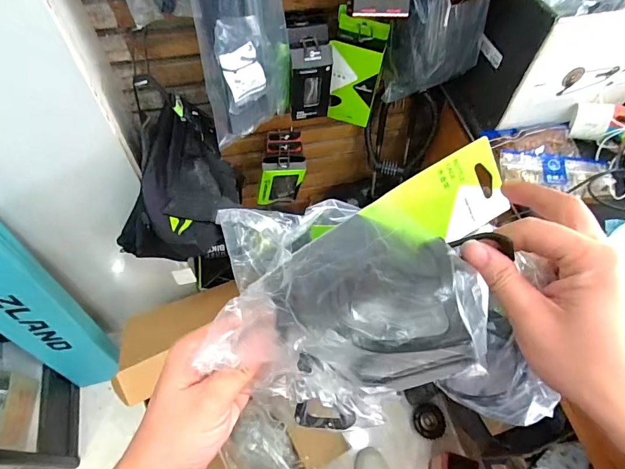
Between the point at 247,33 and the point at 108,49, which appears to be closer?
the point at 247,33

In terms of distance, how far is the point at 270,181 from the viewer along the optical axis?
96.5cm

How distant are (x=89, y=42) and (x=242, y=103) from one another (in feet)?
0.853

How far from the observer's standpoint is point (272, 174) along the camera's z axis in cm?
94.6

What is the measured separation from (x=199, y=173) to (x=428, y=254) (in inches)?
24.87

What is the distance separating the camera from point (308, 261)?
10.31 inches

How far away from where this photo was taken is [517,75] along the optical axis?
27.50 inches

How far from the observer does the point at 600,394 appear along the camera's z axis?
211 mm

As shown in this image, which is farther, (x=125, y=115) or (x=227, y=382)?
(x=125, y=115)

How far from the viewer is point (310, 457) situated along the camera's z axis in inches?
45.66

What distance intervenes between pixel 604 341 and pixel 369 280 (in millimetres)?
123

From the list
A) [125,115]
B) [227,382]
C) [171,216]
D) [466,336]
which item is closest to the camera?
[466,336]

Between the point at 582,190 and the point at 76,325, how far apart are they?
1.250 metres

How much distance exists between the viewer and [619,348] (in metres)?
0.201

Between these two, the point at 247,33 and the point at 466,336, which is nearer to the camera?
the point at 466,336

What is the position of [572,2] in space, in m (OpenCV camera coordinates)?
(0.422, -0.376, 0.655)

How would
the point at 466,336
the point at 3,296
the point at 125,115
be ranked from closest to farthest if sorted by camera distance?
the point at 466,336, the point at 125,115, the point at 3,296

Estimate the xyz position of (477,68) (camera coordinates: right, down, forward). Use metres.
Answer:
(0.322, -0.324, 0.791)

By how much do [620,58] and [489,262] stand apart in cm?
70.9

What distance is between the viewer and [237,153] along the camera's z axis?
106.1cm

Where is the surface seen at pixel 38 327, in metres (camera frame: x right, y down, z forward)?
(-0.692, 0.235, 1.048)

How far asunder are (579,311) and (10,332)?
1246 mm

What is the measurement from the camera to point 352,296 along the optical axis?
8.87 inches
